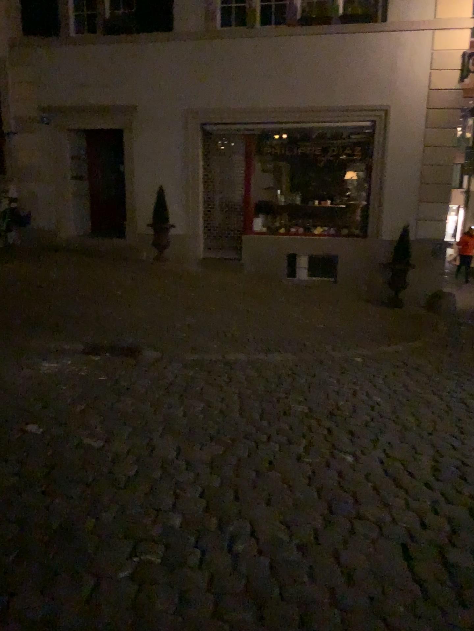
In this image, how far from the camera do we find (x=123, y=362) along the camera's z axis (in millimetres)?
4648

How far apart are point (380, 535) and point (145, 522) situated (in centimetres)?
106

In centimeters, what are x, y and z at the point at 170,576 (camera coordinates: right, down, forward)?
(-25, 101, 196)

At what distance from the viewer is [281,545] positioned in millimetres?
2225

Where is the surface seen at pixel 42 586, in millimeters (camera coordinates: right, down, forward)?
(-686, 985, 1851)

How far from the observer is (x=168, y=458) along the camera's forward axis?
2916mm

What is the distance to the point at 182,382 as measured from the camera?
14.0 ft

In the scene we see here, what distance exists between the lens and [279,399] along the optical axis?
407 centimetres

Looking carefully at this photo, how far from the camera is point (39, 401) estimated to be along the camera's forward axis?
11.8ft

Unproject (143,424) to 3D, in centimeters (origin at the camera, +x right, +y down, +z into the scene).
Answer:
(-60, 74, 337)

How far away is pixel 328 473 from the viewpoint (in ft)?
9.56

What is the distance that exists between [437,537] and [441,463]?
86 centimetres

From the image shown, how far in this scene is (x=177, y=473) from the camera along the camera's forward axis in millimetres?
2760

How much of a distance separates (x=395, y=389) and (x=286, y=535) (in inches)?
101

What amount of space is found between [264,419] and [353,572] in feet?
5.22

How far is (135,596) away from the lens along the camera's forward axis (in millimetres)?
1849

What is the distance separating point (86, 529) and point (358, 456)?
1.68 m
